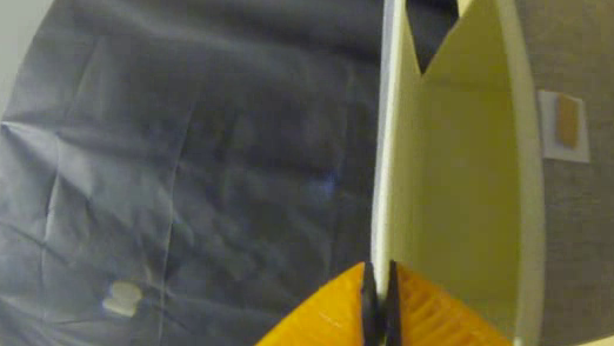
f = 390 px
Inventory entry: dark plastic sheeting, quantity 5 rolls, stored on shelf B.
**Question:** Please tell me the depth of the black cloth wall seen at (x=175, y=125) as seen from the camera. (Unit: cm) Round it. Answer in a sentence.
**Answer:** The estimated depth of the black cloth wall seen at (x=175, y=125) from the camera is 93 cm.

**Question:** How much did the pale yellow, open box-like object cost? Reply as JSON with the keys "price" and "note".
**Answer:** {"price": null, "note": "The photo doesn't show what it cost."}

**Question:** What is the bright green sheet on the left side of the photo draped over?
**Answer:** The sheet on the left is black or dark grey, not bright green, and what lies beneath it can't be seen.

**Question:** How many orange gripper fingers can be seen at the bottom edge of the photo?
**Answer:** Two fingers

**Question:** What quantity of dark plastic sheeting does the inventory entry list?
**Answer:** 5 rolls

